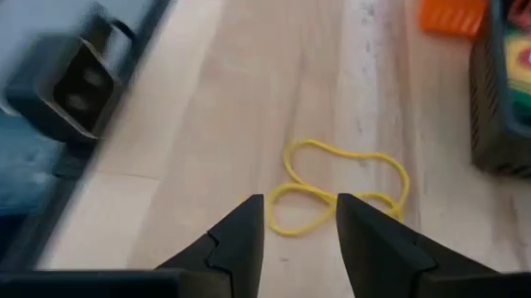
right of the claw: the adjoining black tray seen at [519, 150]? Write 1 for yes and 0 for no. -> 1
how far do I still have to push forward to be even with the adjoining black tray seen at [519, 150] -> Roughly 3.1 centimetres ahead of the tips.
